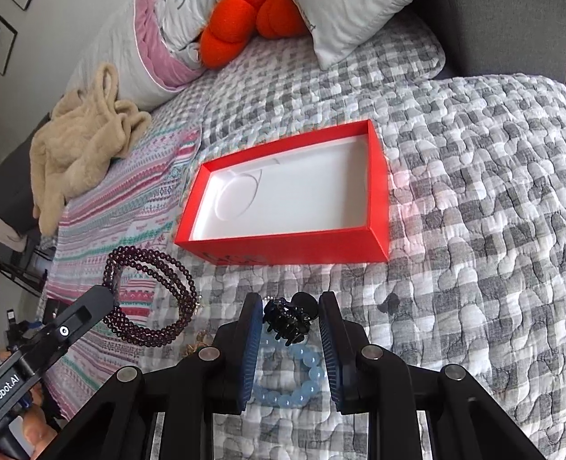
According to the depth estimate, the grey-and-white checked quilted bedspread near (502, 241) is 6.0in from the camera.
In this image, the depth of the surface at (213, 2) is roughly 22.2in.
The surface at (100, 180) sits 30.4in from the camera.
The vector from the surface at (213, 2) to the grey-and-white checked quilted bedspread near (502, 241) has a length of 33.3in.
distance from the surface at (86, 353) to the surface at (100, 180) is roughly 22.5in
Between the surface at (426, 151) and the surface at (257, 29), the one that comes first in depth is the surface at (426, 151).
